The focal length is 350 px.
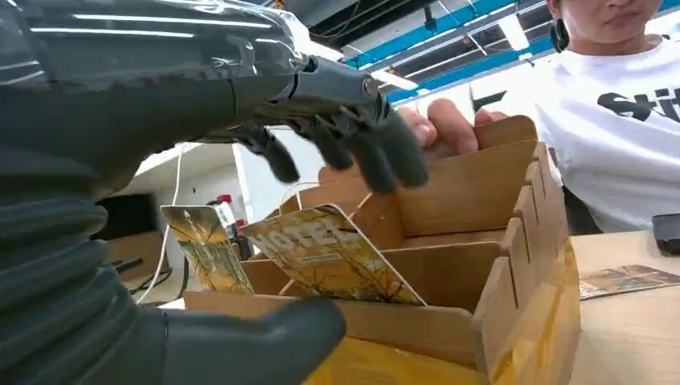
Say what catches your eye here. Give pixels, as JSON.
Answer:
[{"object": "card", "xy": [332, 254]}]

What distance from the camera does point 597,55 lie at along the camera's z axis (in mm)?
633

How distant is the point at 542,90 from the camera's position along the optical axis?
64.3 cm

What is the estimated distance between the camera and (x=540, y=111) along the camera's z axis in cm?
63.4
